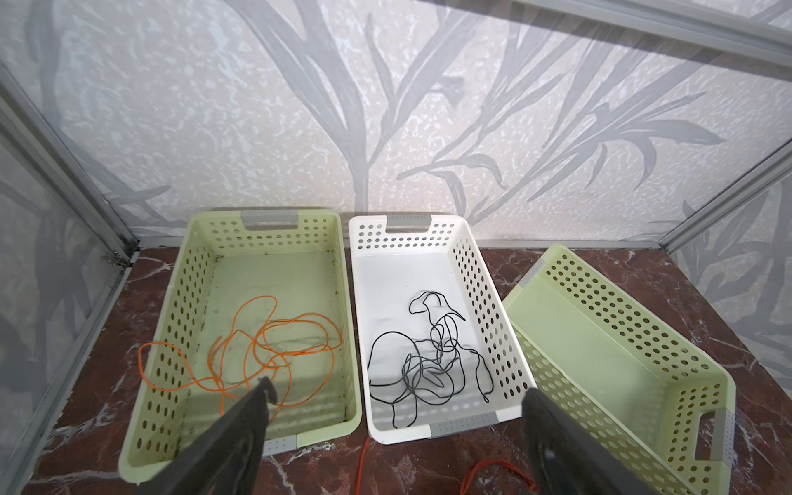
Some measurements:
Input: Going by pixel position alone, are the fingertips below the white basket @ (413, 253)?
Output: Yes.
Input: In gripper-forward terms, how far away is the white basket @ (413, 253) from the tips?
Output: About 0.406 m.
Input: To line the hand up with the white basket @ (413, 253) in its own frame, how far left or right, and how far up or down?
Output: 0.043 m right, 0.161 m down.
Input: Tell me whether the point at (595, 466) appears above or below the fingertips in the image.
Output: Below.
